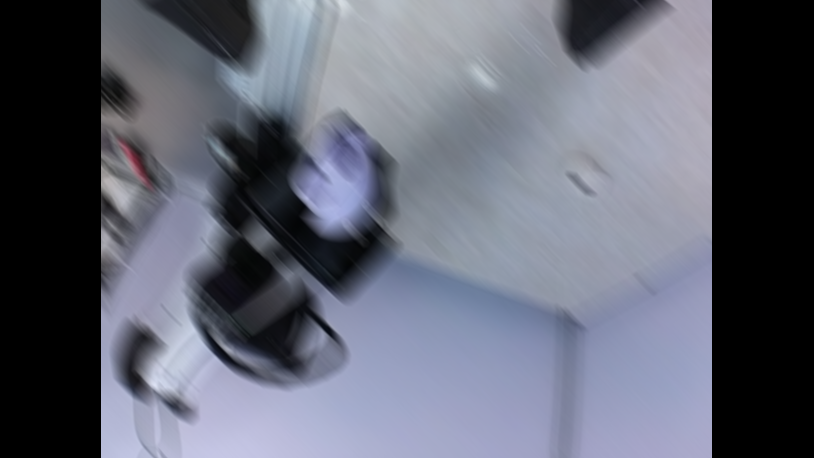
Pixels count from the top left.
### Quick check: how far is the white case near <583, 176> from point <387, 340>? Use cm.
Looks like 48.8 cm.

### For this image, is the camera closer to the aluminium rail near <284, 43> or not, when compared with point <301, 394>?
Yes.

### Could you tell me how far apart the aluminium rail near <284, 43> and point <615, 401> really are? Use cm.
Close to 86.9 cm.

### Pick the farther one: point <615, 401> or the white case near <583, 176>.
It's point <615, 401>.

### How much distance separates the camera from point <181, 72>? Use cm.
Roughly 46.4 cm from the viewpoint.

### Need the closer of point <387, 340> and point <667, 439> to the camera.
Point <667, 439> is nearer the lens.

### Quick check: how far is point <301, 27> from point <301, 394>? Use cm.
roughly 59.2 cm

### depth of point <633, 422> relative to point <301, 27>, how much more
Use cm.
18.8 cm.

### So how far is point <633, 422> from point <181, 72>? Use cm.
Looks like 100.3 cm.

